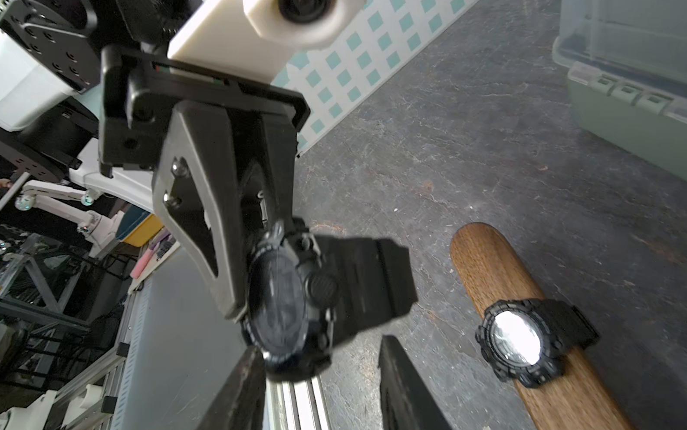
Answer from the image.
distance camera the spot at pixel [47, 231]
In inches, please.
42.6 in.
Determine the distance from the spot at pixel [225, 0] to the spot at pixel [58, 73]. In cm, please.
20.8 cm.
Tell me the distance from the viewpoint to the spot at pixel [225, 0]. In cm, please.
9.8 cm.
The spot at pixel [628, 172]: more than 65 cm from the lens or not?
No.
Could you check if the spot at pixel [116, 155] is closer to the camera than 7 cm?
No.
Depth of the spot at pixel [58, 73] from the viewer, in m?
0.200 m.
